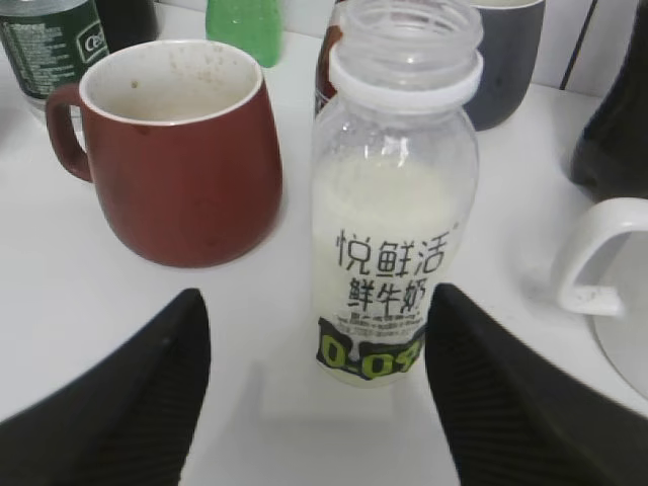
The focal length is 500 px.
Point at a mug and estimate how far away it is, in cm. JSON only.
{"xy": [176, 152], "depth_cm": 19.6}
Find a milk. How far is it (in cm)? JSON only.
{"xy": [394, 214], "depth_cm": 13.7}
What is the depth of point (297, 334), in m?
0.21
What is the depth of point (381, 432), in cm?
18.5
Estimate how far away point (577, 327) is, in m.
0.22
